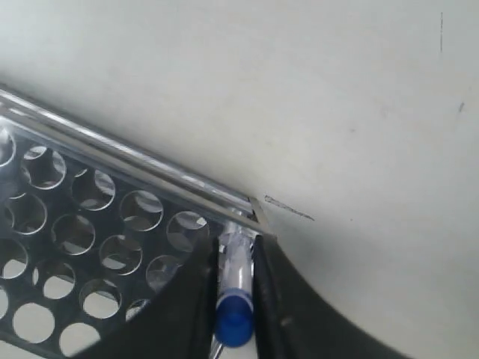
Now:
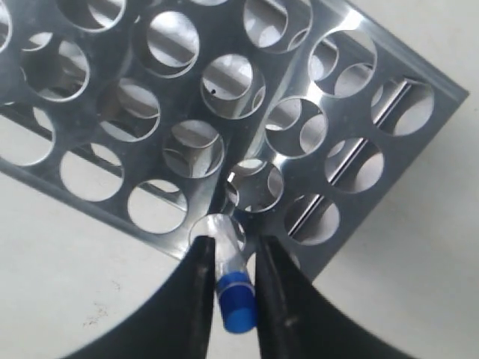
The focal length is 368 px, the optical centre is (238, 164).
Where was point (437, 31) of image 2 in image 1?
[304, 169]
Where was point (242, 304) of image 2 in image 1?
moved
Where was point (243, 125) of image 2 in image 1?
[131, 278]
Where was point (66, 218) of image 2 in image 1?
hidden
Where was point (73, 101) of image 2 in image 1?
[19, 277]
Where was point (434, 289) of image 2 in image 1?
out of view
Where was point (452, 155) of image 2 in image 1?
[342, 257]
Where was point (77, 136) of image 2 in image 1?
[22, 300]
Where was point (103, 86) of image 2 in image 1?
[37, 266]
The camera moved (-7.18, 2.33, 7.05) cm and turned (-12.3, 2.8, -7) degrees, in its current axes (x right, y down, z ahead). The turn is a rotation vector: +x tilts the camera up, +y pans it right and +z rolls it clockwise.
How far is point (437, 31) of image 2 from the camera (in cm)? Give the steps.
Match in image 1: (304, 169)
Lens distortion: small
Without the rotation = (304, 169) rotated by (12.3, -2.8, 7) degrees = (290, 97)
Shift in x = 290 - 437 = -147 px
Pixels from centre = 290 - 238 = 52 px
Depth = (focal length · move right - pixels from centre · move ahead) / shift = (368 · (-7.18) - 52 · 7.05) / (-147) = (-2642.24 - 366.6) / (-147) = -3008.84 / (-147) = 20.5 cm
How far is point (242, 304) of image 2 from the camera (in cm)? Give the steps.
Match in image 1: it moved, so can't triangulate
Estimated depth ≈ 10.3 cm
